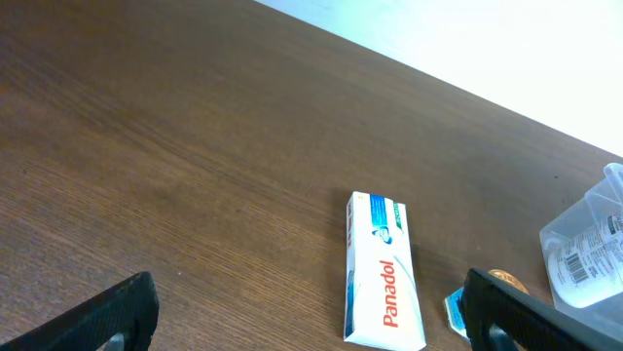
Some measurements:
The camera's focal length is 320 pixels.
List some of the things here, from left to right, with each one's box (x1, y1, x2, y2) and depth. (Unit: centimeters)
- white Panadol box: [344, 192, 425, 350]; 21.2 cm
- clear plastic container: [540, 164, 623, 341]; 27.9 cm
- white pill bottle: [547, 209, 623, 308]; 27.1 cm

